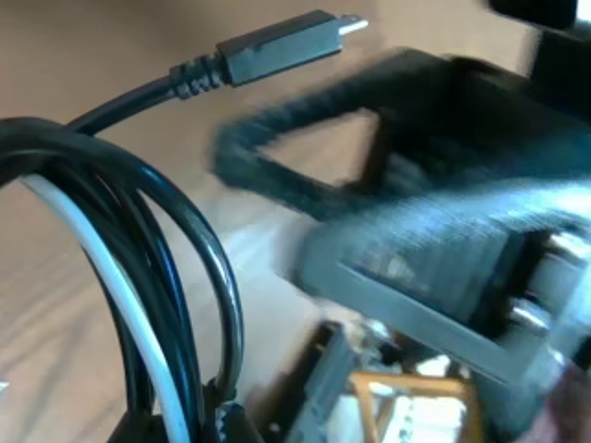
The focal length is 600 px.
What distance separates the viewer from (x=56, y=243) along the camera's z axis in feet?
1.056

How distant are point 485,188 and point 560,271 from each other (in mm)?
32

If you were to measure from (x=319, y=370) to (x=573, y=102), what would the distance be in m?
0.441

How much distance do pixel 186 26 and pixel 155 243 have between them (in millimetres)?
381

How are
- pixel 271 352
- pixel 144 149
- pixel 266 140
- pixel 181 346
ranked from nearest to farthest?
pixel 181 346
pixel 266 140
pixel 144 149
pixel 271 352

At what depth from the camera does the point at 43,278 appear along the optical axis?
12.30 inches

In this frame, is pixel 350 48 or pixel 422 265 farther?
pixel 350 48

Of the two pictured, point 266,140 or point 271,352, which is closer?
point 266,140

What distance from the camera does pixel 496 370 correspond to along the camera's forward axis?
0.165 m

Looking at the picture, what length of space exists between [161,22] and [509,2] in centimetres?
28.9

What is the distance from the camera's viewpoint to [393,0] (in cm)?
80.9

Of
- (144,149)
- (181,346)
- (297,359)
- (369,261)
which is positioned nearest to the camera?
(181,346)

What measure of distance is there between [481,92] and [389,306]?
0.072 m

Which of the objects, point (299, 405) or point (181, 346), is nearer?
point (181, 346)

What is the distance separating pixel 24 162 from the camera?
0.092 meters

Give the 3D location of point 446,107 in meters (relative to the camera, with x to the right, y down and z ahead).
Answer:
(0.046, -0.036, 0.199)

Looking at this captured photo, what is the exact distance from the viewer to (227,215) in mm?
483

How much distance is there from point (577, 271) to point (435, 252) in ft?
0.109

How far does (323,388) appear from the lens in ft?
1.920

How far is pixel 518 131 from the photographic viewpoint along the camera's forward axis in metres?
0.171

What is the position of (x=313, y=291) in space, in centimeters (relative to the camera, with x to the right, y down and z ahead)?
(0.4, 1.7, 14.9)

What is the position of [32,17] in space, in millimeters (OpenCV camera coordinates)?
(-144, -113, 310)

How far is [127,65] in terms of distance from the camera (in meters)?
0.380
